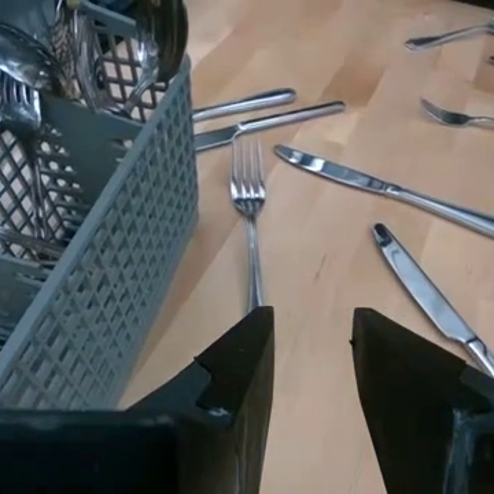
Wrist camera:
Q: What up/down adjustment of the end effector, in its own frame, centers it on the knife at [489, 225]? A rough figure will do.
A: 0.05 m down
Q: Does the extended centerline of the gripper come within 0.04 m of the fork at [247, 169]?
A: yes
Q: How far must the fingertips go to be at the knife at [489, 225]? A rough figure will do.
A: 0.31 m
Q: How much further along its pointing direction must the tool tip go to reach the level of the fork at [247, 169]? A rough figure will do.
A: 0.29 m
